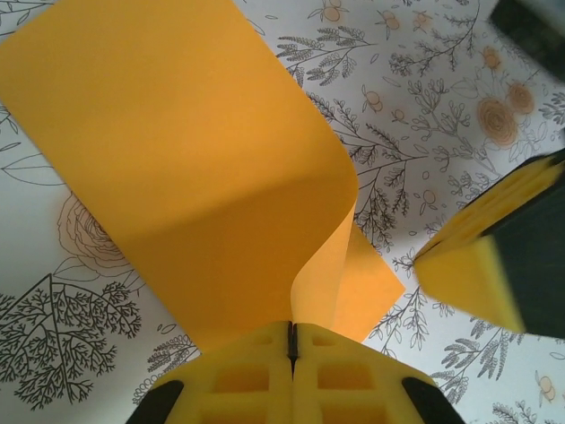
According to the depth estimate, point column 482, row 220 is 12.6 centimetres from the camera.
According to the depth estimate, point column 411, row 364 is 17.9 centimetres from the camera.
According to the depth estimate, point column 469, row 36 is 26.4 centimetres from the camera.
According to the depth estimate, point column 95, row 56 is 15.5 centimetres from the camera.
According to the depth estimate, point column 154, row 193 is 15.2 centimetres from the camera.
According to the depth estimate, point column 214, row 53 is 17.5 centimetres from the camera.
